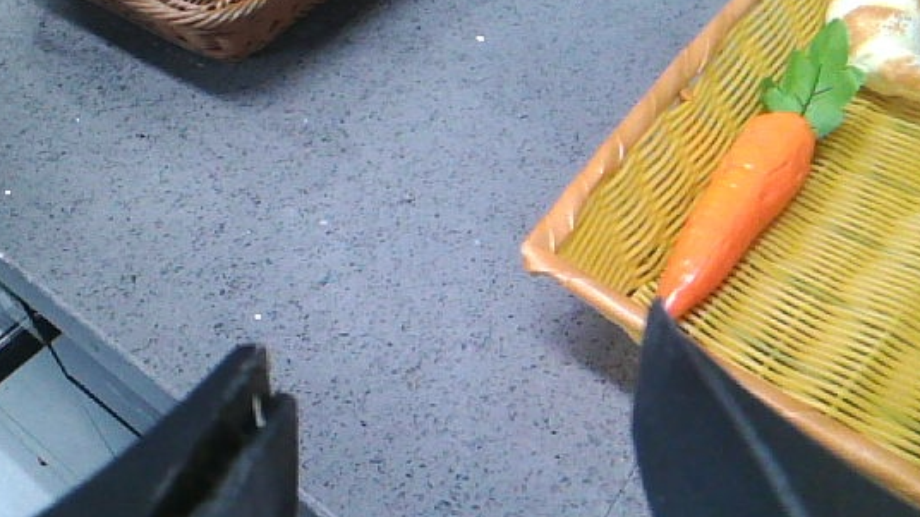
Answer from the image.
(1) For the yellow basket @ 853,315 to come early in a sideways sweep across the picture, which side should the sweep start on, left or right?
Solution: right
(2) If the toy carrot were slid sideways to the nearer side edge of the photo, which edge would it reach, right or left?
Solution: right
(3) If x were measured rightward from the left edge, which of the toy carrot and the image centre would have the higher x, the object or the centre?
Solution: the object
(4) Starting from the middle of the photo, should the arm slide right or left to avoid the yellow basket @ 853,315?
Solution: left
